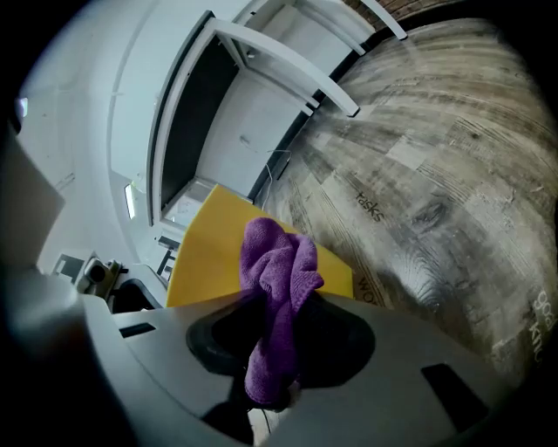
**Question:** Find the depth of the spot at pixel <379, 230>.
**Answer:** Roughly 0.236 m from the viewpoint.

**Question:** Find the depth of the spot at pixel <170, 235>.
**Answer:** Roughly 2.012 m from the viewpoint.

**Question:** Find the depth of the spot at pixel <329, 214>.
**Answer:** Roughly 0.388 m from the viewpoint.

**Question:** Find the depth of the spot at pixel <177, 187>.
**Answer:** Roughly 0.912 m from the viewpoint.

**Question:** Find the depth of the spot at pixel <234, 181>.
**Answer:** Roughly 1.343 m from the viewpoint.

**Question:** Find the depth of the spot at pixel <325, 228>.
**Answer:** Roughly 0.380 m from the viewpoint.

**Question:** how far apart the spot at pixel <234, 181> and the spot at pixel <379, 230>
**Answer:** Estimated: 1.413 m.

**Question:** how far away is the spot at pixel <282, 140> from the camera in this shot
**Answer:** 1.105 m from the camera.

